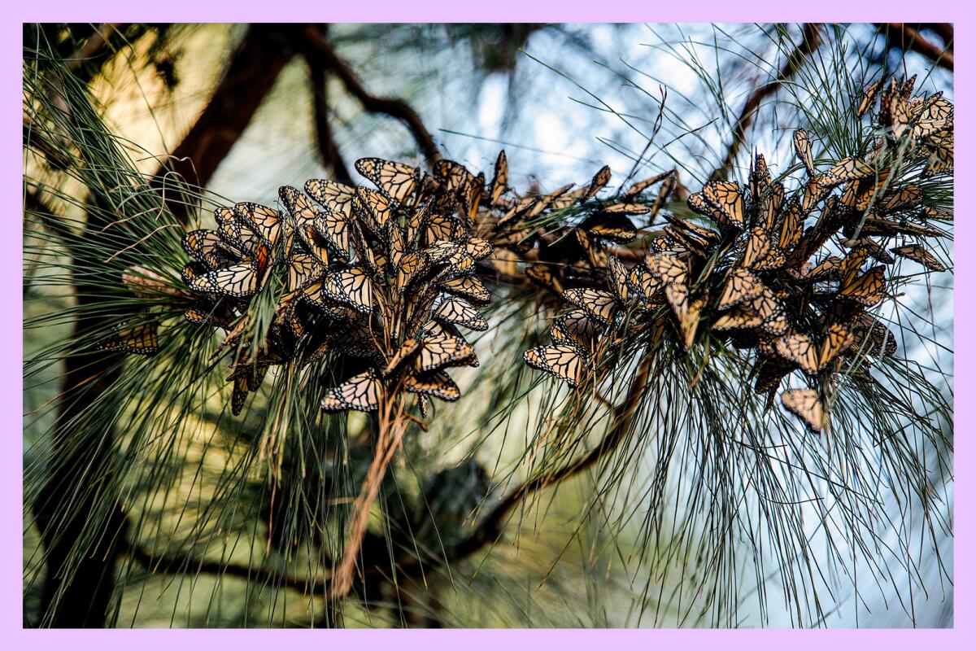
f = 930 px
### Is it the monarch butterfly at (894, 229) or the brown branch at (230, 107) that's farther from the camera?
the brown branch

